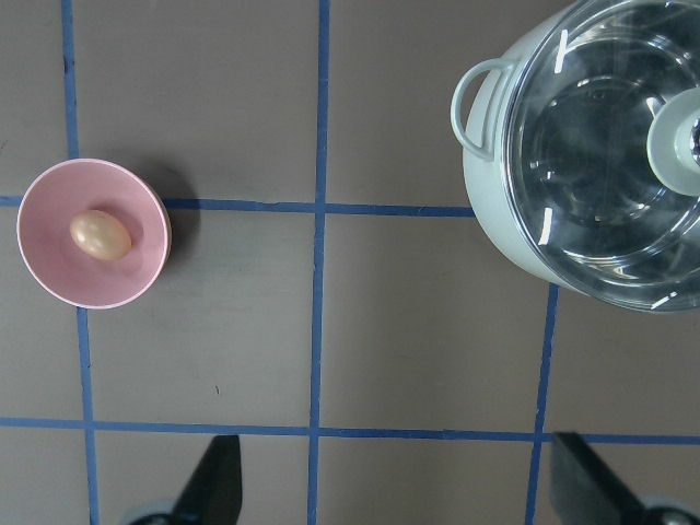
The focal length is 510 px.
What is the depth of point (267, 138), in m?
0.49
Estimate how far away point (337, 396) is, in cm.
53.5
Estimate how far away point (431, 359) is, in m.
0.53
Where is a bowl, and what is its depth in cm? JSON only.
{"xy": [66, 287], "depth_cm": 46.5}
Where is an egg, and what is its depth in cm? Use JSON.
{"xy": [102, 234], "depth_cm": 47.9}
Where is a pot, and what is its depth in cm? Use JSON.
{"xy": [489, 191], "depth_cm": 40.8}
